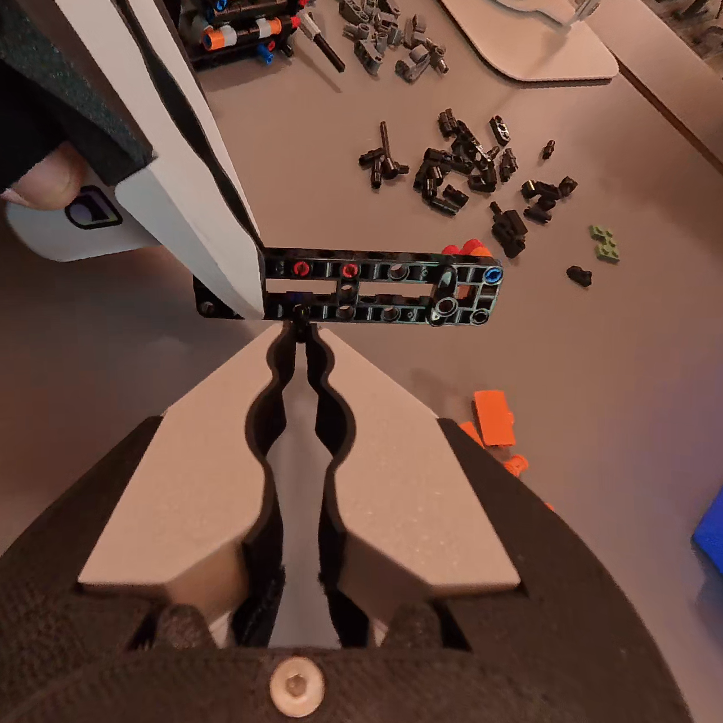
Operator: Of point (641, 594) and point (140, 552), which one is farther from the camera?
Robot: The farther one is point (641, 594).
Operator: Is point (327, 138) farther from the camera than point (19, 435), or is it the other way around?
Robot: Point (327, 138) is farther.
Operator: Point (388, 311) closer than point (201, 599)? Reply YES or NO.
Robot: NO.
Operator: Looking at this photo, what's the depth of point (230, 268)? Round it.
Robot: Its depth is about 5 inches.
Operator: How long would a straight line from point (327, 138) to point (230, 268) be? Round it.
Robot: 6 inches or so.
